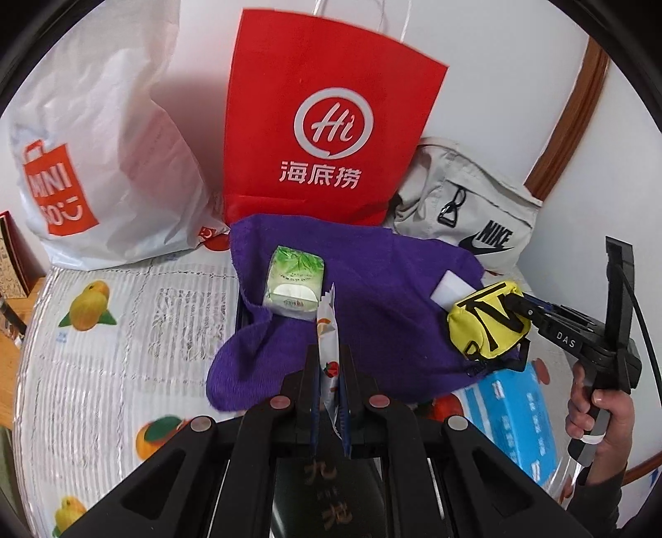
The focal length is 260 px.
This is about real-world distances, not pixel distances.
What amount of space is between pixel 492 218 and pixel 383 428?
1.327 ft

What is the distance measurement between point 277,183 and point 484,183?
1.013ft

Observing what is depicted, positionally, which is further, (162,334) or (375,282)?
(375,282)

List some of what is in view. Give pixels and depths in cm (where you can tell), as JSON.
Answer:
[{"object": "sachet", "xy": [329, 331], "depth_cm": 12.6}, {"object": "purple towel", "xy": [372, 315], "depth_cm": 28.0}, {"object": "white wall", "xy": [497, 62]}]

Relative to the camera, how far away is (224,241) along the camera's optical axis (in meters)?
0.29

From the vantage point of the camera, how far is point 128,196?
155mm

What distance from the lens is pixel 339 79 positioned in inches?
7.38

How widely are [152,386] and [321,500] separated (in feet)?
0.55

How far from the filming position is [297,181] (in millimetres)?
280

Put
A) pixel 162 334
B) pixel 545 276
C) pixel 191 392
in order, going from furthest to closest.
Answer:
pixel 545 276 → pixel 162 334 → pixel 191 392

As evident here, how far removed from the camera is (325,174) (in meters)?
0.28

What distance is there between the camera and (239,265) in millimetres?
233

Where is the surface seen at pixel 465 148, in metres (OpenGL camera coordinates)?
(0.204, 0.204, -0.294)

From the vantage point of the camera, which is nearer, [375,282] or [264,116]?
[264,116]

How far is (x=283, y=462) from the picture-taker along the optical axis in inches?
4.80

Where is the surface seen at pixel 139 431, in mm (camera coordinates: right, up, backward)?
(-157, -121, -145)

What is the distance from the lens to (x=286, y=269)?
0.26m

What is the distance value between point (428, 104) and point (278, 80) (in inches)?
6.69
